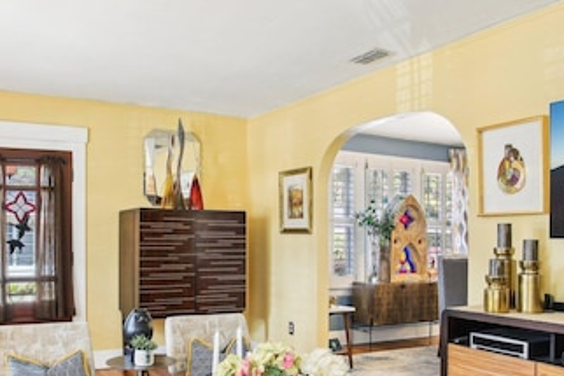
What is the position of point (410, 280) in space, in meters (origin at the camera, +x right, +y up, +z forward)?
(1.62, -1.20, 7.43)

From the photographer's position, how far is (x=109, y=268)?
5548 millimetres

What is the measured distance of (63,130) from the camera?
5.42 metres

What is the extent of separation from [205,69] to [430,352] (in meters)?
4.08

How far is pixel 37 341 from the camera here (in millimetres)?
3081

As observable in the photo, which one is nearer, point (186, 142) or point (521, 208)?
point (521, 208)

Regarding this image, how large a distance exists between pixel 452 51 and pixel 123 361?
9.82 feet

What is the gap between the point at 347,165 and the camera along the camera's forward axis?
737 cm

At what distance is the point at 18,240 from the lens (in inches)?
201

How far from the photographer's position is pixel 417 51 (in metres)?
4.28

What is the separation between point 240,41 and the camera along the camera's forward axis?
402 centimetres

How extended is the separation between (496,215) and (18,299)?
4090mm

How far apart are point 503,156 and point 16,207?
409 cm

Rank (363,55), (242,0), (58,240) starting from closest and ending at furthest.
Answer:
1. (242,0)
2. (363,55)
3. (58,240)

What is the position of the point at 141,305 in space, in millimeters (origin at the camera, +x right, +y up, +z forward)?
(-1328, -1103, 5188)

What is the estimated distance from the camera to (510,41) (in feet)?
12.3

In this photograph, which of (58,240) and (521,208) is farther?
(58,240)

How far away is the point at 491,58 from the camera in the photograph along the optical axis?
3.87 meters

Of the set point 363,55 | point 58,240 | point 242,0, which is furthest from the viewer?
point 58,240

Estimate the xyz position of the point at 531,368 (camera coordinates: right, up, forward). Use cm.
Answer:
(124, -91, 294)

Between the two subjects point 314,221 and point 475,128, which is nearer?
point 475,128

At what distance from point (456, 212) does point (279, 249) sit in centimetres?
334

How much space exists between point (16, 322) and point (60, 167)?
1.53m
